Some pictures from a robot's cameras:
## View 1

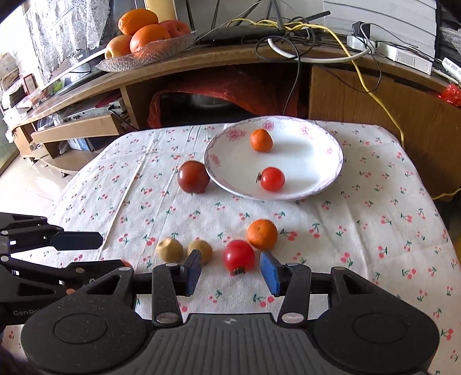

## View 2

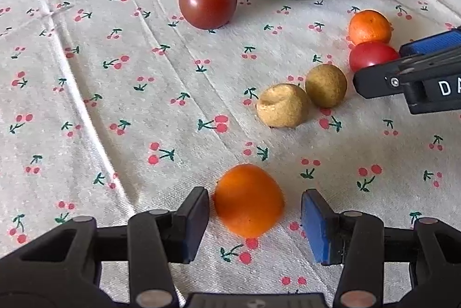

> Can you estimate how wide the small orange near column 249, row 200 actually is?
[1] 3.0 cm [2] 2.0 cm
[1]
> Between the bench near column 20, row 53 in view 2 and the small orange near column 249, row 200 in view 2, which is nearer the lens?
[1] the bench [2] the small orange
[2]
